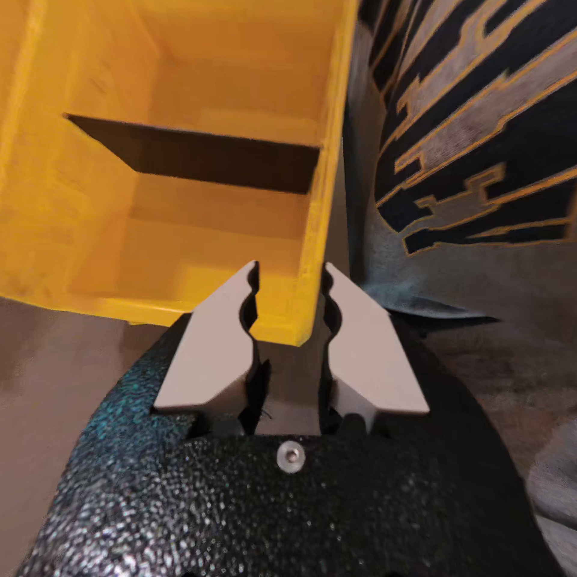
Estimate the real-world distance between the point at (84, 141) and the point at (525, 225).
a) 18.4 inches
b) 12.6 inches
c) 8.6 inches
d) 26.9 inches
b
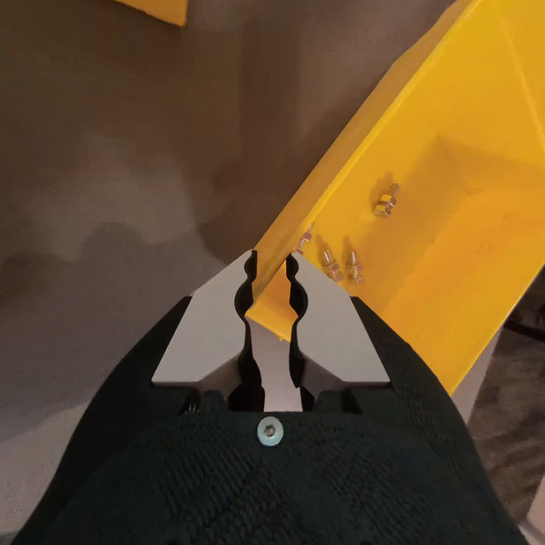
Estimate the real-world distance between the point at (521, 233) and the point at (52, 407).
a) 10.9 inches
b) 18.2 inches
b
